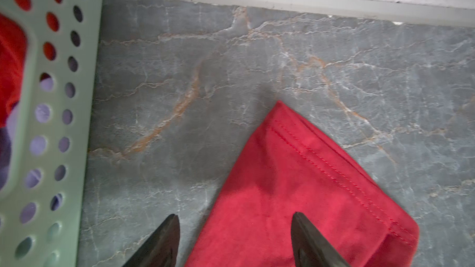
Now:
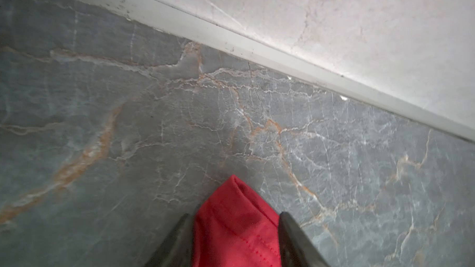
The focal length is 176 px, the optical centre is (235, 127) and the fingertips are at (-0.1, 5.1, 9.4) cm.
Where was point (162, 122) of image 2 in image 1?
[227, 71]
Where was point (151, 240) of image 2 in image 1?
[232, 149]
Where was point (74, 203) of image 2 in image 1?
[186, 125]
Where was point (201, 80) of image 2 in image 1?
[250, 35]
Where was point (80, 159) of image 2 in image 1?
[184, 99]
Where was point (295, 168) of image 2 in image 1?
[342, 96]
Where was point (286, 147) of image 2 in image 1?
[332, 79]
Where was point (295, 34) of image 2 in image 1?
out of view
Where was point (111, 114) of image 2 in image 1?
[196, 70]
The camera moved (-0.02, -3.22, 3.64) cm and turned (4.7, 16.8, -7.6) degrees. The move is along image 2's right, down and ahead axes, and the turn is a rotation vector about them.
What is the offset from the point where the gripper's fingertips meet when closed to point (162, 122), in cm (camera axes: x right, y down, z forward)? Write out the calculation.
Match in image 1: (227, 71)
Lens distortion: small, but non-square pixels can throw off triangulation
Depth ~ 10.4 cm
Right of the camera = (x - centre x) * depth / focal length = (162 - 235) * 10.4 / 176 = -4.3 cm
Down from the camera = (y - centre y) * depth / focal length = (122 - 127) * 10.4 / 176 = -0.3 cm
From the fingertips = (right, down, depth) - fingertips = (-4.3, -0.3, 10.4) - (-0.1, 5.1, 9.4) = (-4.2, -5.4, 1.0) cm
If I closed now, would that point be between the fingertips? no
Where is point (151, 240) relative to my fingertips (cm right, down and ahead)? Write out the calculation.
Match in image 1: (232, 149)
Lens distortion: small
With the camera's turn undone = (232, 149) rotated by (-4.7, -16.8, 7.6) degrees = (174, 161)
Disparity in y = 161 - 240 = -79 px
Pixels from centre = 161 - 127 = 34 px
Depth = (focal length * move down - pixels from centre * move ahead) / disparity = (176 * (-3.22) - 34 * 3.64) / (-79) = (-566.72 - 123.76) / (-79) = -690.48 / (-79) = 8.7 cm
Right of the camera ~ -4.2 cm
Down from the camera ~ 5.3 cm
From the fingertips = (right, down, depth) - fingertips = (-4.2, 5.3, 8.7) - (-0.1, 5.1, 9.4) = (-4.1, 0.2, -0.7) cm
If I closed now, would that point be between the fingertips? maybe
